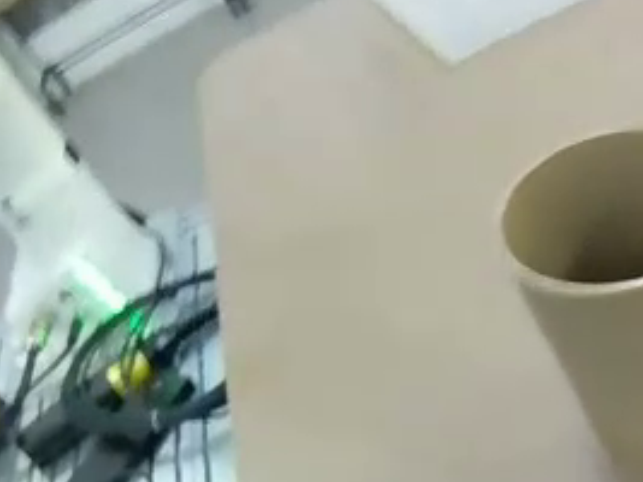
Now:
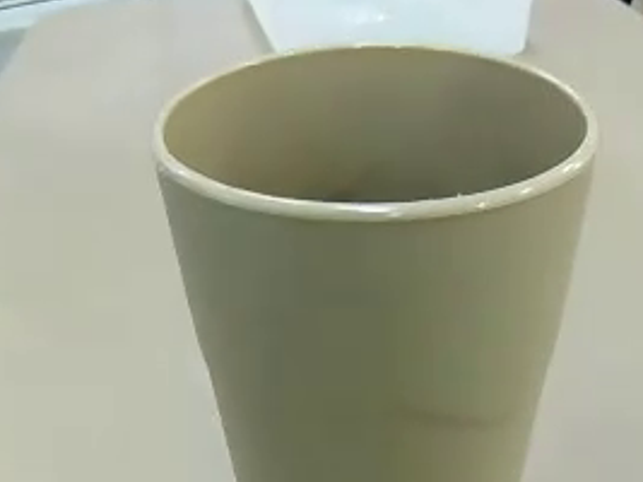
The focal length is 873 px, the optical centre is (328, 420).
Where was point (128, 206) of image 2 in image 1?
[386, 226]
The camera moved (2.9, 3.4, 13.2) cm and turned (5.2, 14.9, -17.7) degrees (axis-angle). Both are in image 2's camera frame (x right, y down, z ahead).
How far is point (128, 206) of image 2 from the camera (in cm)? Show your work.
Same point in image 1: (386, 226)
Lens distortion: too large to triangulate
Depth by eye ≈ 47.1 cm
